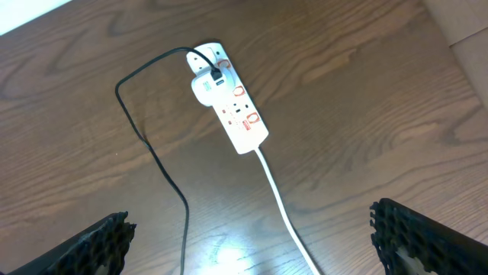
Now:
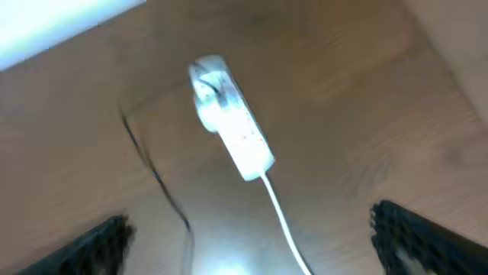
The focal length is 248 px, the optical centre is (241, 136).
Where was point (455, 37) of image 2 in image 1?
[457, 9]
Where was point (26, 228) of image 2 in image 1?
[23, 200]
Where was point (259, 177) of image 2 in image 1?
[253, 151]
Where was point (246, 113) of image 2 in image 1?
[241, 87]
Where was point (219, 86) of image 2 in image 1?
[213, 58]
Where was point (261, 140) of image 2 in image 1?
[255, 114]
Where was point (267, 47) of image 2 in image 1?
[263, 19]
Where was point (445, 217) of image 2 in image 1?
[437, 191]
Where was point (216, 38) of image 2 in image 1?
[211, 10]
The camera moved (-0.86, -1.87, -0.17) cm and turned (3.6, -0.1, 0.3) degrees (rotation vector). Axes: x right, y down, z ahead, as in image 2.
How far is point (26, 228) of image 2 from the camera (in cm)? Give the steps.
Match in image 1: (23, 200)
Lens distortion: small
Without the rotation = (23, 200) rotated by (-3.6, 0.1, -0.3) degrees = (20, 218)
Shift in y = 218 - 228 = -10 px
Pixels from centre = 218 - 136 = 82 px
Depth = (focal length · move down - pixels from centre · move ahead) / shift = (248 · (-1.87) - 82 · (-0.17)) / (-10) = (-463.76 - (-13.94)) / (-10) = -449.82 / (-10) = 45.0 cm
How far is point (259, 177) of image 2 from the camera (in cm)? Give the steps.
Match in image 1: (253, 151)
Lens distortion: small
Without the rotation = (253, 151) rotated by (-3.6, 0.1, -0.3) degrees = (254, 167)
Shift in y = 167 - 177 = -10 px
Pixels from centre = 167 - 136 = 31 px
Depth = (focal length · move down - pixels from centre · move ahead) / shift = (248 · (-1.87) - 31 · (-0.17)) / (-10) = (-463.76 - (-5.27)) / (-10) = -458.49 / (-10) = 45.8 cm
